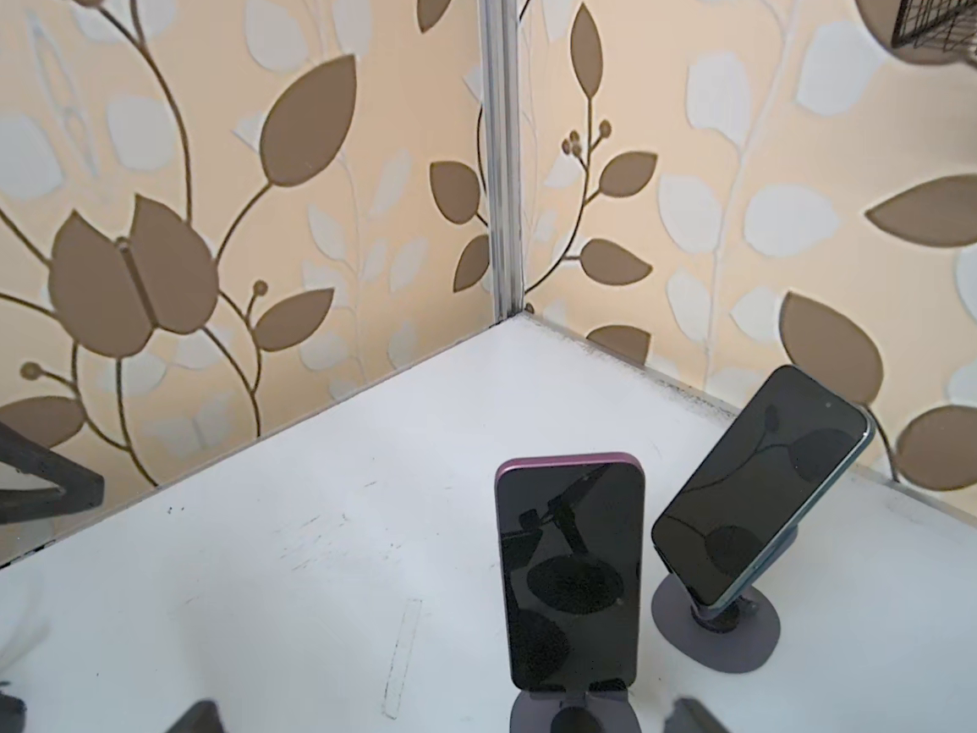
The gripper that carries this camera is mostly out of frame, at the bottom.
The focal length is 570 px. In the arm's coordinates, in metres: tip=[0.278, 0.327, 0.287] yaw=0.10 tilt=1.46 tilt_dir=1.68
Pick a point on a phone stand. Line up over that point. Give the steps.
Phone stand: pixel (575, 732)
Spot straight below the gripper: below the image
Offset right in the image ≈ 0.065 m
Offset up in the image ≈ 0.143 m
Image right, in the arm's axes = (cos(yaw), sin(yaw)) = (cos(0.10), sin(0.10)) = (0.995, 0.100)
Image up, in the arm's axes = (-sin(yaw), cos(yaw)) = (-0.100, 0.995)
Move = offset right * image right + offset up * image up = 0.065 * (0.995, 0.100) + 0.143 * (-0.100, 0.995) = (0.050, 0.149) m
Target = tip + move = (0.278, 0.327) + (0.050, 0.149) = (0.328, 0.476) m
Distance to move = sqrt(0.050^2 + 0.149^2) = 0.157 m
Lined up already (within 0.02 m)? 0.157 >= 0.02, so no
